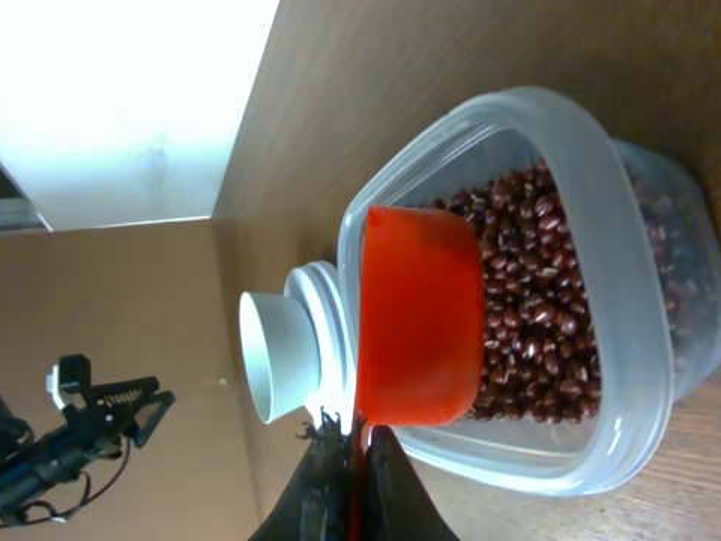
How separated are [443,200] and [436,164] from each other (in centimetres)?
3.2

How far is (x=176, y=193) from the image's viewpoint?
1037 mm

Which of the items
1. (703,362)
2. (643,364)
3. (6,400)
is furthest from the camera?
(6,400)

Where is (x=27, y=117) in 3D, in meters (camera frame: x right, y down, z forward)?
(-0.475, -0.218, 0.694)

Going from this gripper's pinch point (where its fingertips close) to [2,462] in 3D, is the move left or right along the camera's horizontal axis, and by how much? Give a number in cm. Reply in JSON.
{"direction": "left", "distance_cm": 39.8}

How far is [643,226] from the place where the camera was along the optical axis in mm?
107

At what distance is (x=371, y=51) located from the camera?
13.68 inches

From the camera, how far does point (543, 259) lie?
0.575 feet

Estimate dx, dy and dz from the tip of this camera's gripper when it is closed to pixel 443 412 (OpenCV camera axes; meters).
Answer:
(0.018, -0.003, 0.014)

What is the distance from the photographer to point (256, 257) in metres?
0.802

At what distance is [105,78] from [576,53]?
0.637m

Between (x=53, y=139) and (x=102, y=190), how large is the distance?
208 mm

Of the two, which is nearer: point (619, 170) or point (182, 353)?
point (619, 170)

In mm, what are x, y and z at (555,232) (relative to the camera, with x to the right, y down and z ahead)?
(68, -13, 169)

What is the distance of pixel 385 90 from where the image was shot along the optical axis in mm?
336

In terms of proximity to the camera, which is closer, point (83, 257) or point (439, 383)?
point (439, 383)

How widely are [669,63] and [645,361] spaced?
0.365 ft

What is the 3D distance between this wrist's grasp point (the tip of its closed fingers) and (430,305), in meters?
0.033

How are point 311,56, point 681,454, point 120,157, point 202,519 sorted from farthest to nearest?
point 202,519 > point 120,157 > point 311,56 > point 681,454

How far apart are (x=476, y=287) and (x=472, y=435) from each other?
9.5 cm

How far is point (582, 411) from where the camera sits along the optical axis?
0.161 meters

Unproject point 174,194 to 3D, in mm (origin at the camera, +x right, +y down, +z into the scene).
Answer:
(-393, -161, 1036)

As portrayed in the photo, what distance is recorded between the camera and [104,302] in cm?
111.4

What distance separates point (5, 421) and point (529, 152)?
63.7 cm

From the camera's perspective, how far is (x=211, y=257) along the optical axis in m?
1.211

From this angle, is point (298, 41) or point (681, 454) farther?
point (298, 41)

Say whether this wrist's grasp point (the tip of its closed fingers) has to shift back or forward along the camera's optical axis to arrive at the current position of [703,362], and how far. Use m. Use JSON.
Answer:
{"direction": "forward", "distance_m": 0.040}
